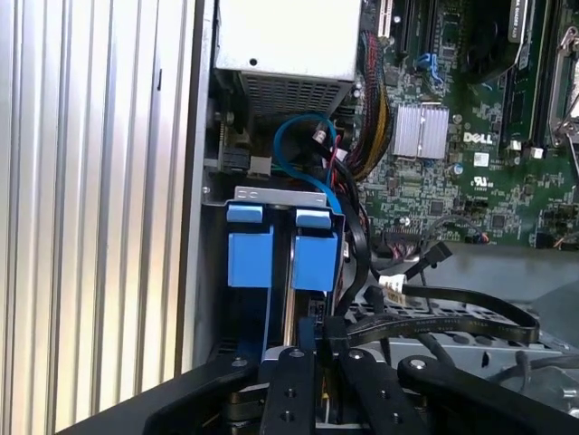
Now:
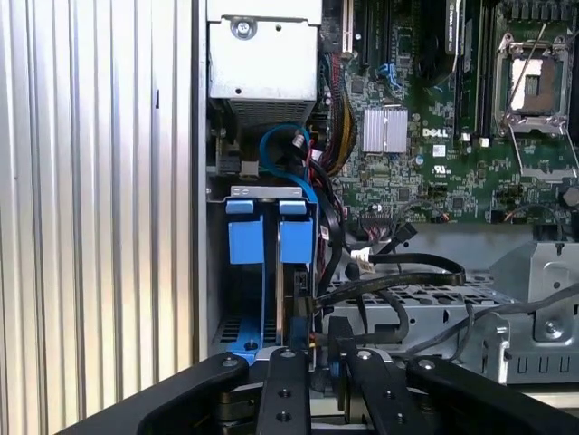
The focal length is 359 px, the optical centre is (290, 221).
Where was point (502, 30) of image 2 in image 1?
[566, 23]
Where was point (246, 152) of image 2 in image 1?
[257, 146]
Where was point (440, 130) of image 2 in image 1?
[484, 136]
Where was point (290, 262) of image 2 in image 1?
[305, 289]
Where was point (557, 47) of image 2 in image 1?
out of view
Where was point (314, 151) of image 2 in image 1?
[338, 150]
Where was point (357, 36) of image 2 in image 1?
[396, 19]
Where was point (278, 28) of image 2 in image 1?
out of view
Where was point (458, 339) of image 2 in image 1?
hidden
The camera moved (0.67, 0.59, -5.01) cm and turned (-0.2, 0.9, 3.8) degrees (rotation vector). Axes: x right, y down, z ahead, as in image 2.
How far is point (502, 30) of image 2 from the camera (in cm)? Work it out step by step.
Match in image 1: (566, 23)
Lens distortion: small
Without the rotation = (566, 23) rotated by (0.2, -0.9, -3.8) degrees = (544, 6)
Shift in x = 544 - 502 = 42 px
Pixels from centre = 544 - 290 = 254 px
Depth = (focal length * move right - pixels from centre * move ahead) / shift = (359 * 0.67 - 254 * (-5.01)) / 42 = (240.53 - (-1272.54)) / 42 = 1513.07 / 42 = 36.0 cm
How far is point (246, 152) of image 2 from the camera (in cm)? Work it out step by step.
Match in image 1: (257, 146)
Lens distortion: small
Without the rotation = (257, 146) rotated by (0.2, -0.9, -3.8) degrees = (246, 147)
Shift in y = 147 - 152 = -5 px, too small to triangulate
Estimated depth ~ 27.7 cm
